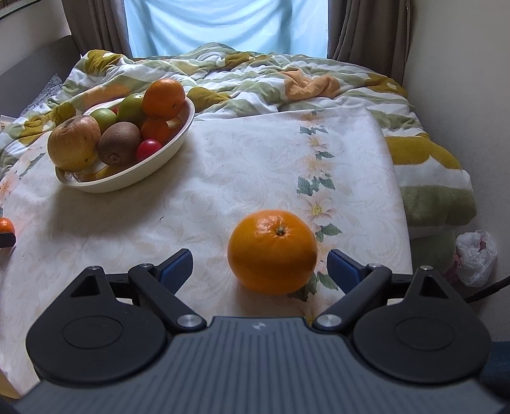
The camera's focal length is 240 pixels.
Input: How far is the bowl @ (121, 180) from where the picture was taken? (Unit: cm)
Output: approx. 19.9 centimetres
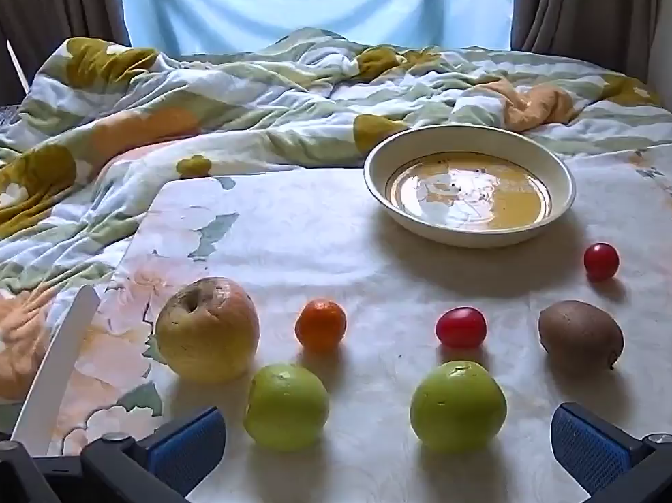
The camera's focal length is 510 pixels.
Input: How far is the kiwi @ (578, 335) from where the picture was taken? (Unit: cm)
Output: approx. 30.8 centimetres
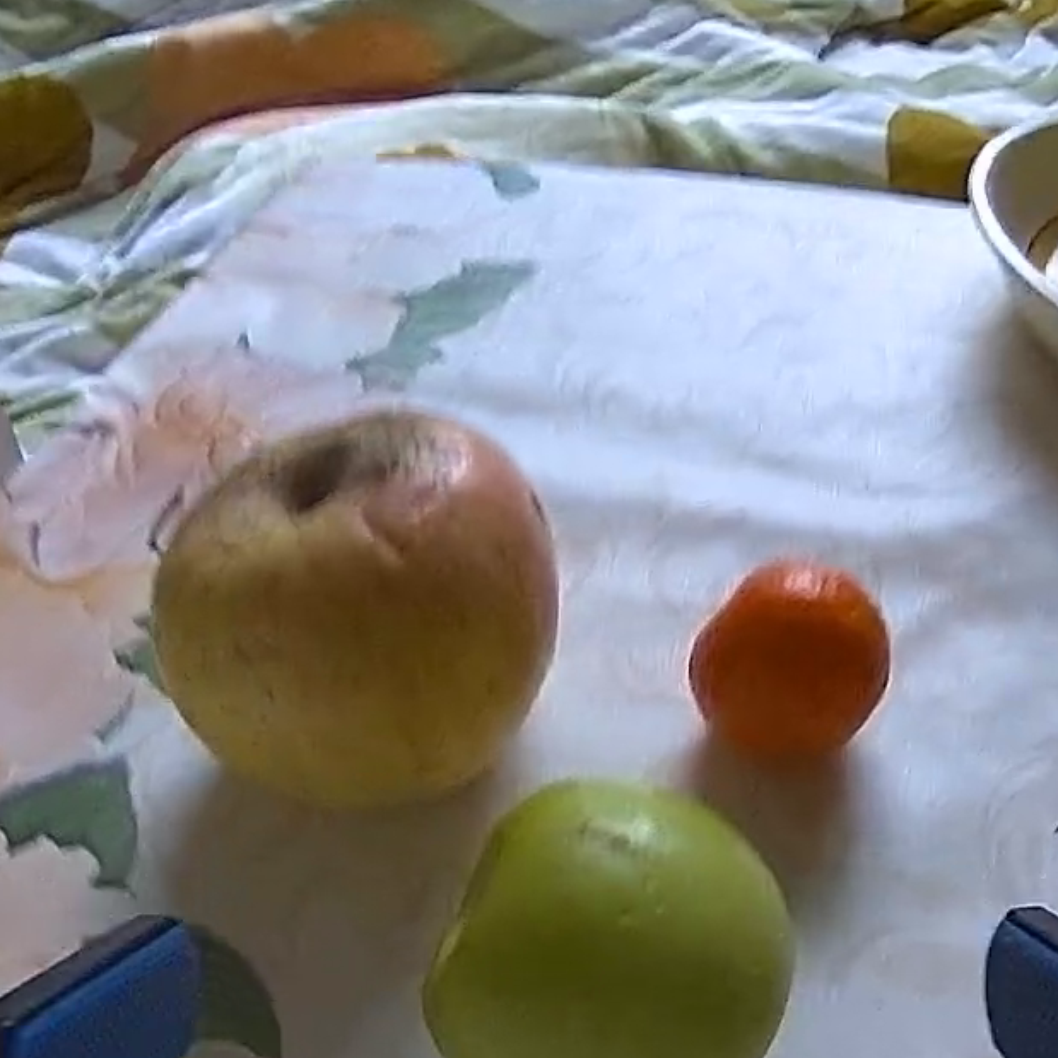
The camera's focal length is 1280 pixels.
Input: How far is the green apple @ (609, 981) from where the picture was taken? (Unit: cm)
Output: approx. 15.2 centimetres
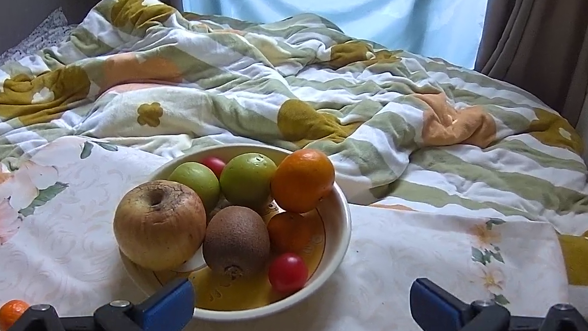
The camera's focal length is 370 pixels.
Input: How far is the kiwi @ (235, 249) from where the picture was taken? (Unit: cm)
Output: approx. 26.4 centimetres
